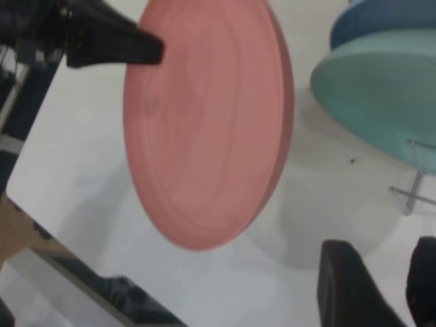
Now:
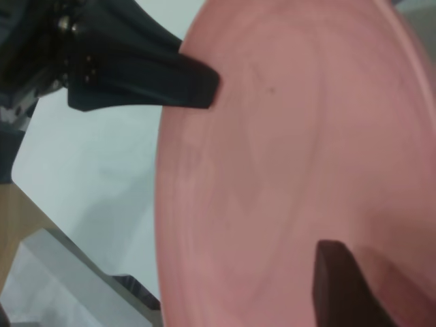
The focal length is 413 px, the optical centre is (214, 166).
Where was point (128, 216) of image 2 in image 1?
[121, 223]
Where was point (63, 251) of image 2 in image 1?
[48, 269]
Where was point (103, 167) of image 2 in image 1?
[97, 181]
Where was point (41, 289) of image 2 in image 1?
[26, 306]
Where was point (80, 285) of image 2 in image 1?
[65, 301]
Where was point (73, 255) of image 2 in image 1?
[59, 272]
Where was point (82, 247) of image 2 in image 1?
[77, 253]
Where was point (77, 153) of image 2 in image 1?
[72, 169]
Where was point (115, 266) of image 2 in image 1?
[109, 268]
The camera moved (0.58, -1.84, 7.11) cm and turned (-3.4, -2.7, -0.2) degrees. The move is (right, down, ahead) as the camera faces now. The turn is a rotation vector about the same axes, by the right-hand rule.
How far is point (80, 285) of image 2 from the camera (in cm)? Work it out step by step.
Same point in image 1: (65, 301)
Lens distortion: small
Without the rotation = (65, 301) rotated by (3.4, 2.7, 0.2) degrees = (89, 272)
Parallax in y = 272 − 285 = -13 px
Pixels from centre = 272 − 166 = 106 px
Depth = (focal length × move down − pixels from centre × move ahead) ÷ parallax = (413 × (-1.84) − 106 × 7.11) ÷ (-13) = (-759.92 − 753.66) ÷ (-13) = -1513.58 ÷ (-13) = 116.4 cm
